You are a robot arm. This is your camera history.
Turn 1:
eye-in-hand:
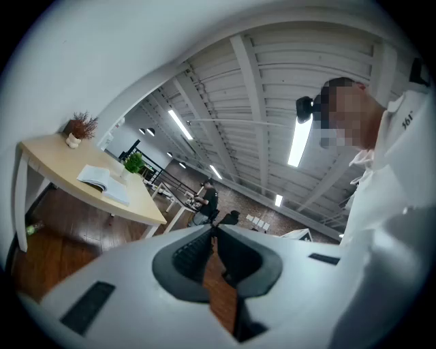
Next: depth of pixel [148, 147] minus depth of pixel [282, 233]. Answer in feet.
4.0 feet
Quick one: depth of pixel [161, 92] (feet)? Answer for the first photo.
9.2 feet
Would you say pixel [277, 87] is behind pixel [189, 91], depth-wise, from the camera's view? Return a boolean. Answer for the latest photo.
false
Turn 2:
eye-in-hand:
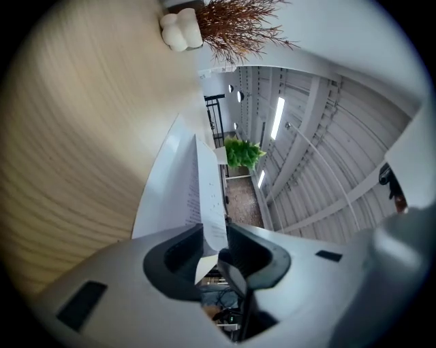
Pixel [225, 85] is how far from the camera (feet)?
13.6 feet
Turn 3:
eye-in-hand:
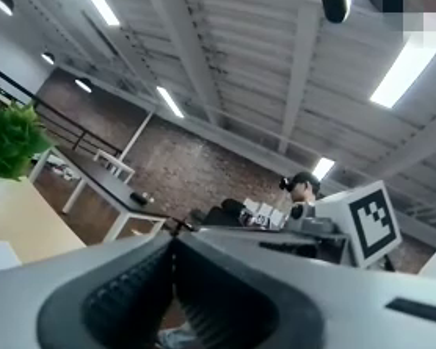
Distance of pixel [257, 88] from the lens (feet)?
11.4 feet
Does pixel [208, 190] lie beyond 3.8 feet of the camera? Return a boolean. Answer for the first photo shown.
true
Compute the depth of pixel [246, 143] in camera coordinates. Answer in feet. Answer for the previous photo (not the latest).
1.7 feet
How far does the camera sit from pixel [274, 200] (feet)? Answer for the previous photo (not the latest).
13.1 feet
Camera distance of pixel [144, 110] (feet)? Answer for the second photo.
0.3 feet
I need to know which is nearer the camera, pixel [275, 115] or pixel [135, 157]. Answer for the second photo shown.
pixel [135, 157]
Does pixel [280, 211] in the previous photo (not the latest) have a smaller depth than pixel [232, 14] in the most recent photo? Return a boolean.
false
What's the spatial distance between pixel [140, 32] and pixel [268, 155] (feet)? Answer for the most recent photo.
11.5 feet
